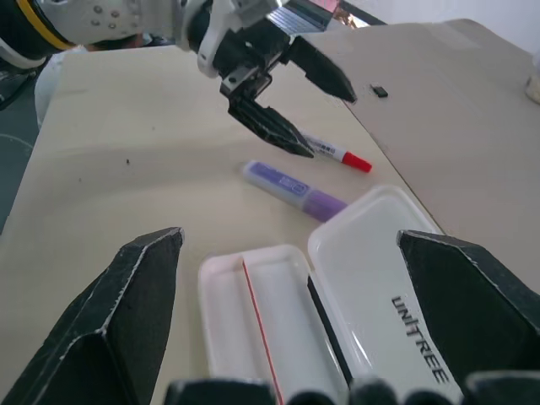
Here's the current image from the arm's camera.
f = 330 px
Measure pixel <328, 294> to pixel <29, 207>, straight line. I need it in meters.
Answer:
roughly 0.286 meters
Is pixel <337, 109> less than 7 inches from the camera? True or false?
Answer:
false
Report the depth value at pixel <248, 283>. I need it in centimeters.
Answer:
roughly 26.1 centimeters
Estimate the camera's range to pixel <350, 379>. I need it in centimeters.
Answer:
roughly 20.7 centimeters
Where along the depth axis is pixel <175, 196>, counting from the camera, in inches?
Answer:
roughly 13.0 inches
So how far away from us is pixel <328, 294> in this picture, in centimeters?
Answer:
roughly 24.6 centimeters
